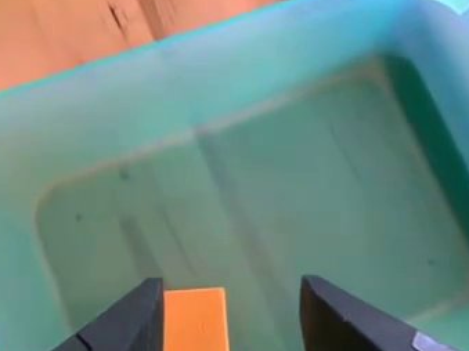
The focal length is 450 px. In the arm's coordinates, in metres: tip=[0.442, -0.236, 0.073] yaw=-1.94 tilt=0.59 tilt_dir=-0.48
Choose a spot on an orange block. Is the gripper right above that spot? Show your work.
Orange block: at (195, 319)
Spot straight below the gripper: (215, 302)
Gap right in the image ≈ -0.007 m
Gap up in the image ≈ -0.006 m
Image right, in the arm's axes = (cos(yaw), sin(yaw)) = (cos(-1.94), sin(-1.94)) = (-0.361, -0.933)
Image up, in the arm's axes = (-sin(yaw), cos(yaw)) = (0.933, -0.361)
Move = gap right · image right + gap up · image up = -0.007 · (-0.361, -0.933) + (-0.006) · (0.933, -0.361) = (-0.003, 0.009) m
Target = tip + move = (0.442, -0.236) + (-0.003, 0.009) = (0.439, -0.227) m
Length of the move = √((-0.003)² + 0.009²) = 0.009 m
Lined up (within 0.02 m)? 0.009 < 0.02, so yes
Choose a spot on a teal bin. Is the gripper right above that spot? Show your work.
Teal bin: at (343, 138)
Spot straight below the gripper: (215, 302)
Gap right in the image ≈ 0.061 m
Gap up in the image ≈ 0.074 m
Image right, in the arm's axes = (cos(yaw), sin(yaw)) = (cos(-1.94), sin(-1.94)) = (-0.361, -0.933)
Image up, in the arm's axes = (-sin(yaw), cos(yaw)) = (0.933, -0.361)
Move = gap right · image right + gap up · image up = 0.061 · (-0.361, -0.933) + 0.074 · (0.933, -0.361) = (0.047, -0.084) m
Target = tip + move = (0.442, -0.236) + (0.047, -0.084) = (0.489, -0.320) m
Length of the move = √(0.047² + (-0.084)²) = 0.096 m
Lined up (within 0.02 m)? 0.096 ≥ 0.02, so no
